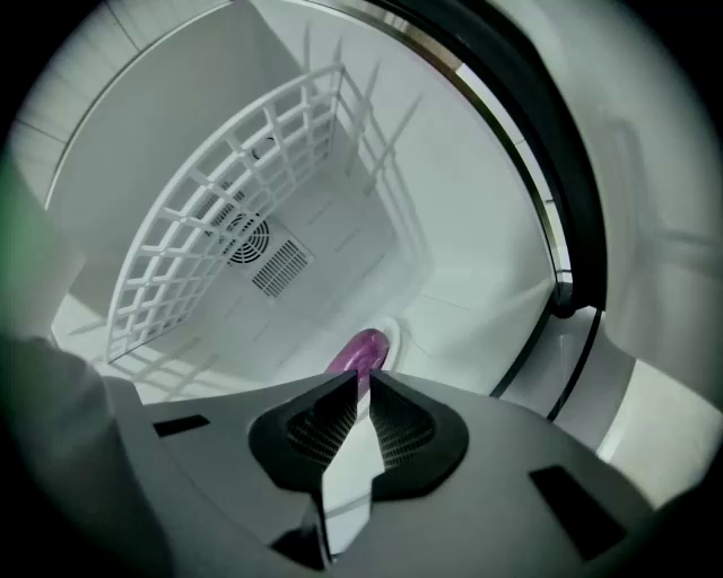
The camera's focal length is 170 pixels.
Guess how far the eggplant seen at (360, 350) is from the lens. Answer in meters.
0.173 m.

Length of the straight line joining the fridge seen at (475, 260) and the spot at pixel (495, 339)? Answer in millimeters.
91 mm.

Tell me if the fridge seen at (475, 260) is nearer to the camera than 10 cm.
Nope.

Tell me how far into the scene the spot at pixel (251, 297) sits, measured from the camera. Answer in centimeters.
23.8 cm.

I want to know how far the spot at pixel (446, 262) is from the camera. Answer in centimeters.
21.9 cm.

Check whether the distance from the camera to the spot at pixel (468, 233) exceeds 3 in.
Yep.

